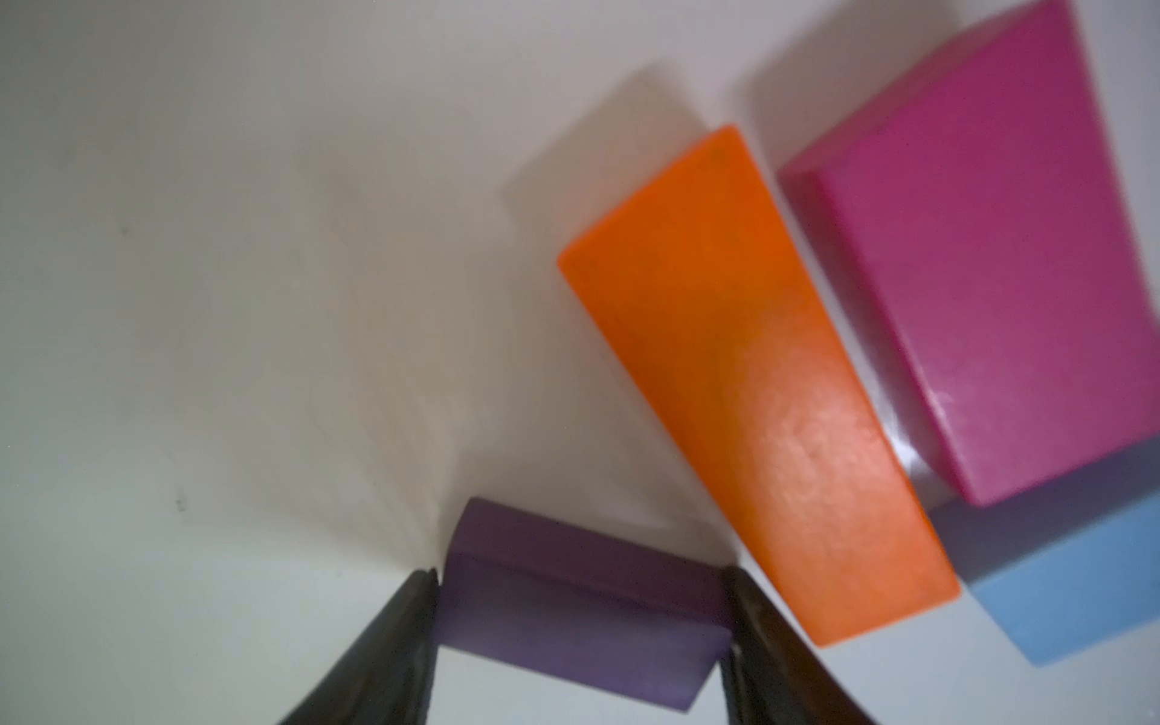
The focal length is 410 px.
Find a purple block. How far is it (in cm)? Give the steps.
Pixel: (594, 610)
Edge pixels: (445, 567), (728, 647)
Apparent size = √((728 - 445)² + (647 - 567)²) = 294 px
Actual size ≈ 5.8 cm
Distance = focal length × actual size / apparent size = 410 × 5.8 / 294 = 8.1 cm
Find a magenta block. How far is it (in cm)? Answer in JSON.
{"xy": [956, 205], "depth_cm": 5.0}
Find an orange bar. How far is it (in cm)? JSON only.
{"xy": [686, 275], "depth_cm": 5.5}
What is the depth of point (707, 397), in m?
0.063
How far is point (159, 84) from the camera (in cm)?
6.4
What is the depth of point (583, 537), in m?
0.086
